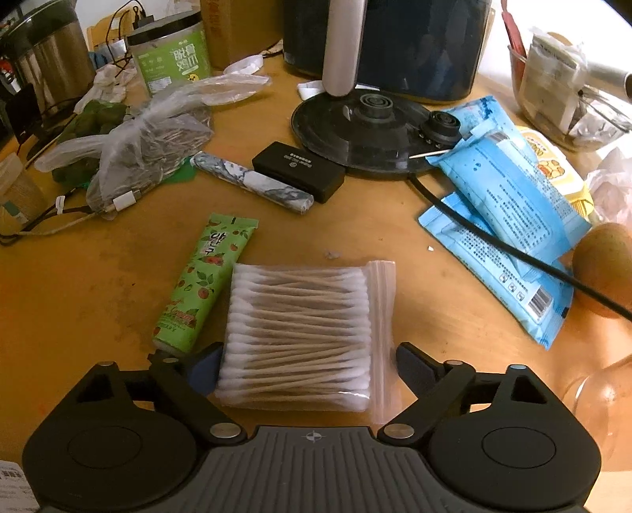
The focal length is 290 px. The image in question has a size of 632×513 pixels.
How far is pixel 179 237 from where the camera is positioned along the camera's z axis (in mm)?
193

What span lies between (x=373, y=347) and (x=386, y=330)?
0.038ft

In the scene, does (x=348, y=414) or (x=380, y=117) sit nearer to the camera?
(x=348, y=414)

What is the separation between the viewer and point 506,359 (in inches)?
5.97

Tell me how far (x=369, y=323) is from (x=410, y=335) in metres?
0.040

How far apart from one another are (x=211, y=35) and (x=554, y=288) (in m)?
0.446

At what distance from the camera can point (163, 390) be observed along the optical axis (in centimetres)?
6.9

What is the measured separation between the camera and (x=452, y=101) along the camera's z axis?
0.928 ft

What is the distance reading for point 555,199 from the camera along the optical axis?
15.4 centimetres

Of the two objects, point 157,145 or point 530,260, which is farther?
point 157,145

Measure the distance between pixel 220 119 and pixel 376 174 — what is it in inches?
6.92

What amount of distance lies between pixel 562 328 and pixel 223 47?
1.539 feet

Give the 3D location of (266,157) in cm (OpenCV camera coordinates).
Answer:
(-3.9, -9.3, 21.3)

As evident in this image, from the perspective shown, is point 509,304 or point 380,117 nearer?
point 509,304

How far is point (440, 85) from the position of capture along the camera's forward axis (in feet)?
0.856

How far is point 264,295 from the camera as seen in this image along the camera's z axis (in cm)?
13.9

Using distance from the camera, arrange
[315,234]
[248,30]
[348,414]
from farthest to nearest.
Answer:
1. [248,30]
2. [315,234]
3. [348,414]

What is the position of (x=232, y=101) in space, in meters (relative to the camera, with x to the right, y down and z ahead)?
(-0.086, -0.179, 0.253)

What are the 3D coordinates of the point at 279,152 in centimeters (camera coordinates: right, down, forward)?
(-2.9, -9.8, 21.5)

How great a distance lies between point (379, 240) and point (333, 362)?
98 mm

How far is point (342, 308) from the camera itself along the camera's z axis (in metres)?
0.136

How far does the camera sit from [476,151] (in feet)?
0.604

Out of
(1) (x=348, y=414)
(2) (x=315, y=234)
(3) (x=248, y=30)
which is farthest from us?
(3) (x=248, y=30)
